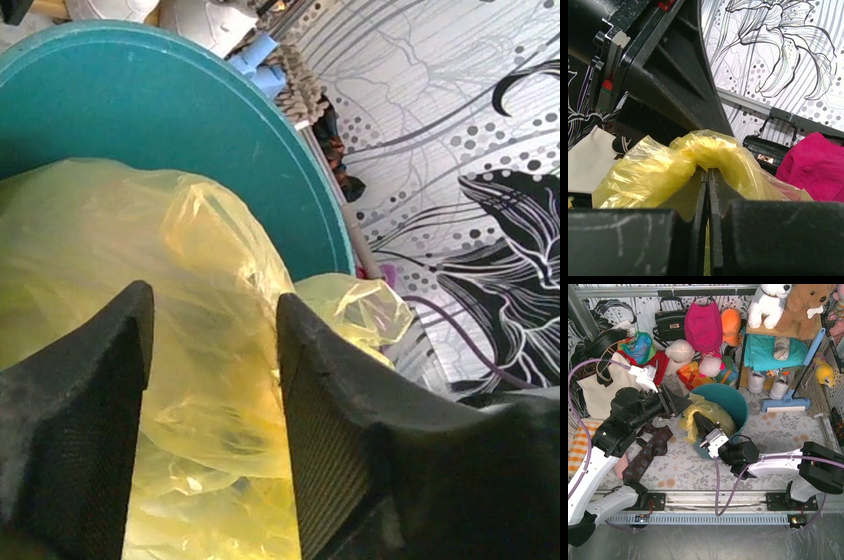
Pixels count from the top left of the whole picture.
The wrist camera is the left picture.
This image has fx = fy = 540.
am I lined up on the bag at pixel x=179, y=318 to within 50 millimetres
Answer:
Yes.
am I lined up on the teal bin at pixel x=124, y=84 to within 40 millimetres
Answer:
No.
